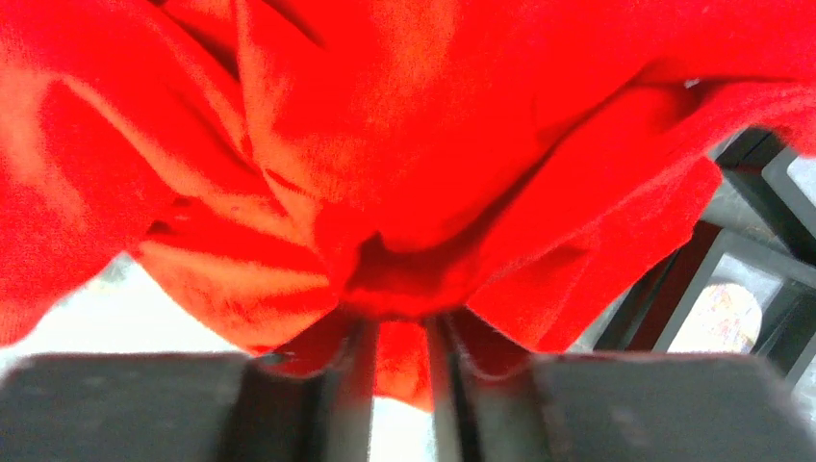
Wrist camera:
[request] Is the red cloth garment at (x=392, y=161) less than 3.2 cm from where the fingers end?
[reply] No.
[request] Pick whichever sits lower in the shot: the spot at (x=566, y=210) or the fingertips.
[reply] The fingertips.
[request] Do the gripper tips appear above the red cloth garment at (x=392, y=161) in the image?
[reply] No.
